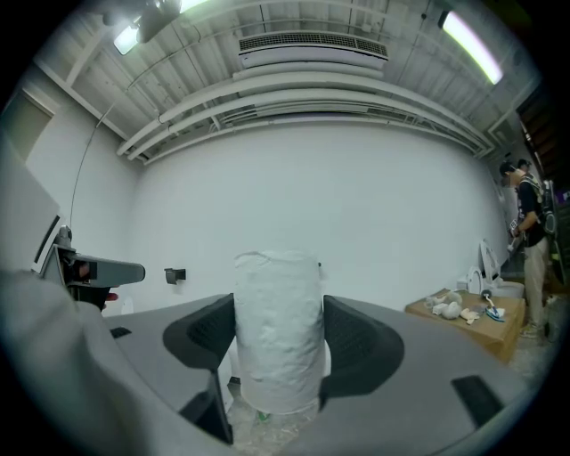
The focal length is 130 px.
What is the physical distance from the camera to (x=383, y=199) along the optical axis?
99.5 centimetres

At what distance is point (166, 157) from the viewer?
4.387 ft

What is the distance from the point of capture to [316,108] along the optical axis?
1.13 m

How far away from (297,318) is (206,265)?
3.824 feet

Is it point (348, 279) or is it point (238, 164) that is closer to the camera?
point (348, 279)

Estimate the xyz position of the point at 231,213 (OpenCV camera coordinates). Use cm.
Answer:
(-44.5, -12.1, 107.8)

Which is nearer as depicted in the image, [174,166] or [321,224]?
[321,224]

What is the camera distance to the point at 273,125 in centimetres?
125.5

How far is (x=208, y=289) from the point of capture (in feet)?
3.15

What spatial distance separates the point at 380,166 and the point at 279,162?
971 millimetres

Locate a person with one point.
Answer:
[529, 240]

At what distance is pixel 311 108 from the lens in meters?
1.13

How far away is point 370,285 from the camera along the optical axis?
0.87 meters

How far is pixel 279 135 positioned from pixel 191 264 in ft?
4.89

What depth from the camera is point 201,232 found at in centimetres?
106.7

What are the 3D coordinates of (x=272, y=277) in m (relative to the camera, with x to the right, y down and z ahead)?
(-0.008, 0.032, 0.082)

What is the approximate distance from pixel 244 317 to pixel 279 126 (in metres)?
1.63
